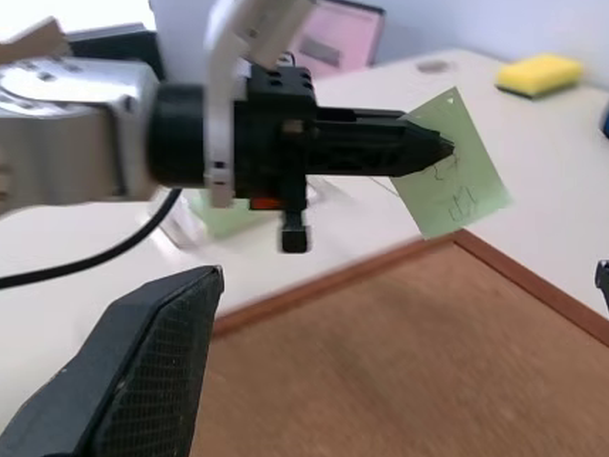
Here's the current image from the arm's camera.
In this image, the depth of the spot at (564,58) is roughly 71.2cm.
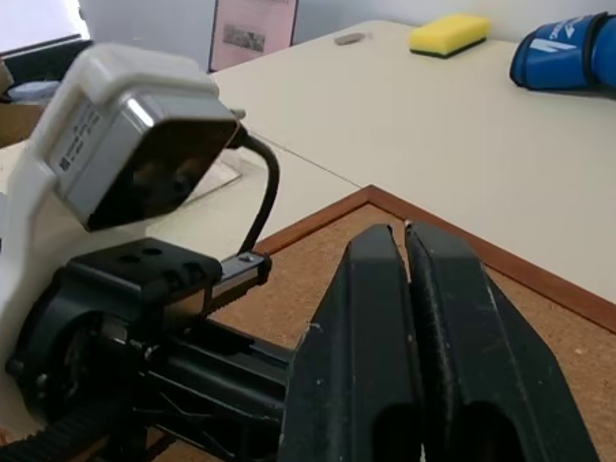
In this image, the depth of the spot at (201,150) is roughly 15.4cm.
